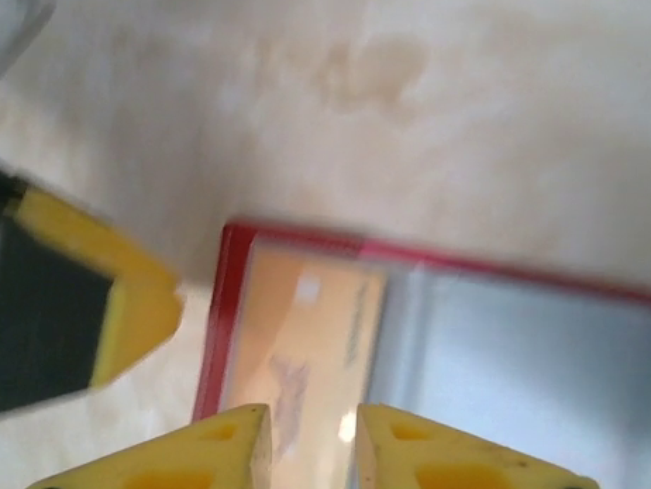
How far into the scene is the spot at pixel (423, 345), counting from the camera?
About 16.4 centimetres.
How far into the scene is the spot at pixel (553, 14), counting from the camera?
About 15.9 centimetres.
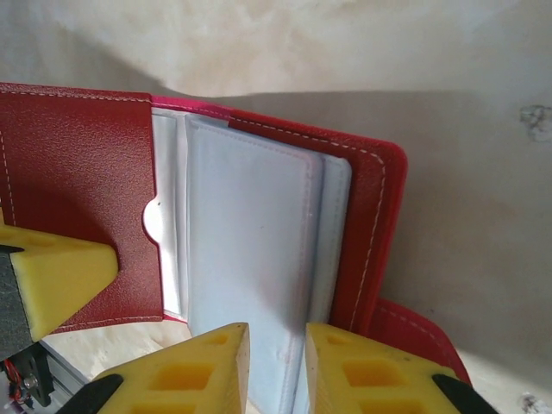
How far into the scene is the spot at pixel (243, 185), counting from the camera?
About 10.2 centimetres.
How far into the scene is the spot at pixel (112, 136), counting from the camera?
About 12.9 centimetres.
